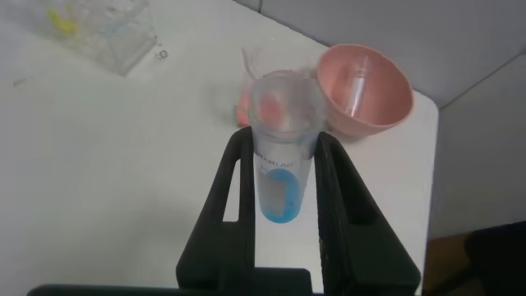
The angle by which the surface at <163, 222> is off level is 0 deg.
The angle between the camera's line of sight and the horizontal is 60 deg.
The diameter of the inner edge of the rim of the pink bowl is 14.2 cm.
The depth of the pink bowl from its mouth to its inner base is 6.2 cm.
